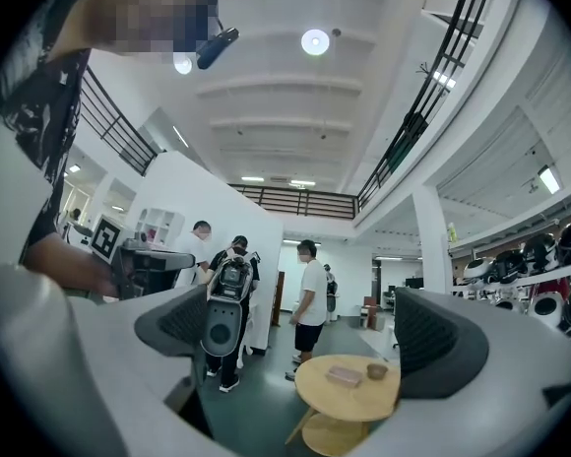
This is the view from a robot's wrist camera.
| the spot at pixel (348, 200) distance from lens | 4.14 meters |
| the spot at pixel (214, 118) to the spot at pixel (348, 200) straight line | 5.90 meters |
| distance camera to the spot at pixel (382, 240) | 4.25 meters |
